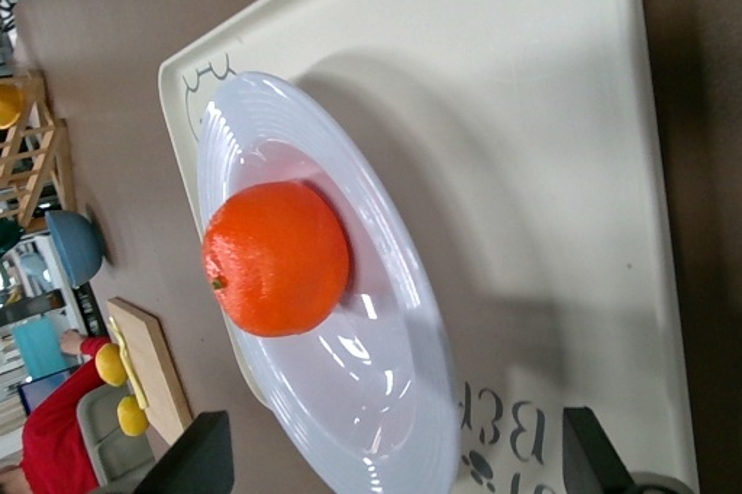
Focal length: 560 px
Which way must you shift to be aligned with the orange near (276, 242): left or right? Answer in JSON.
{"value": "left"}
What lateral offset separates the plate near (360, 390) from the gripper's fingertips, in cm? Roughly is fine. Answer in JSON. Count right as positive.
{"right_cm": -3}
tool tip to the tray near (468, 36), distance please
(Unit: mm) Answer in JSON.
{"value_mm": 122}
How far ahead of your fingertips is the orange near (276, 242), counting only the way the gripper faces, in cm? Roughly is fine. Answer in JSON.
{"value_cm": 8}
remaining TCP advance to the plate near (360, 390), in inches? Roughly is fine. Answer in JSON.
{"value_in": 6}
